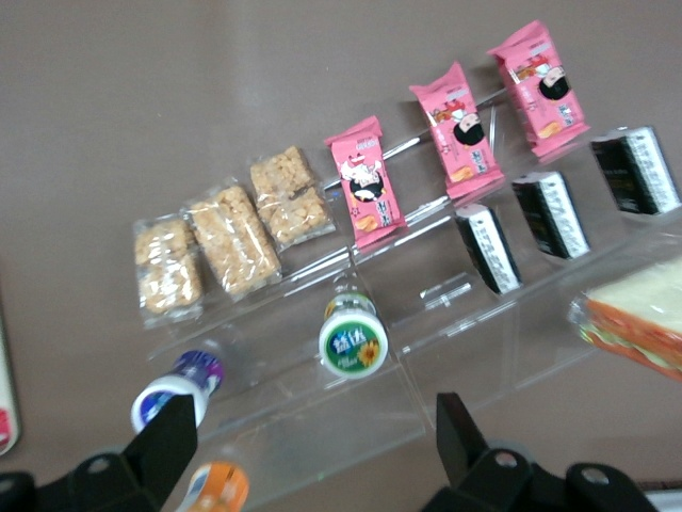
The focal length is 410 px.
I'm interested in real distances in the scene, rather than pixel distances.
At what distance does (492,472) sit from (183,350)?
0.479 meters

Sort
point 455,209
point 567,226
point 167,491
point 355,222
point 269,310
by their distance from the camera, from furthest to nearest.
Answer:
point 269,310
point 355,222
point 455,209
point 567,226
point 167,491

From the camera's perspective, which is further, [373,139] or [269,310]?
[269,310]

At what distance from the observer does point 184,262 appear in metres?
0.443

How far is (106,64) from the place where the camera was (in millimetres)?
464

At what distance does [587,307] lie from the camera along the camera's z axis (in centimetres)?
33.1

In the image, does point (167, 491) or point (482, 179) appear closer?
point (167, 491)

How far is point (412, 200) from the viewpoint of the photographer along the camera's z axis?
480 millimetres

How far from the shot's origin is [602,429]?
0.520 metres

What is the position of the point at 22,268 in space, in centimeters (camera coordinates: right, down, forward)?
(-39.2, 1.4, 49.4)

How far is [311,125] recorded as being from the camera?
47.1 cm

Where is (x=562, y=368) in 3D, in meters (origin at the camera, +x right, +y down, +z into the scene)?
(0.270, 0.140, 0.509)

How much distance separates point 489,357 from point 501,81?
327mm

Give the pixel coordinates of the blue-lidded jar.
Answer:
[158, 395]

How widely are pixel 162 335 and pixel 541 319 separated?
467 millimetres

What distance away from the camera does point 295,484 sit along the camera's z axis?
0.529 meters

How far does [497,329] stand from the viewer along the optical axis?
0.503m

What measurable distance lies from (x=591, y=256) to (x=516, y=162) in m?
0.167
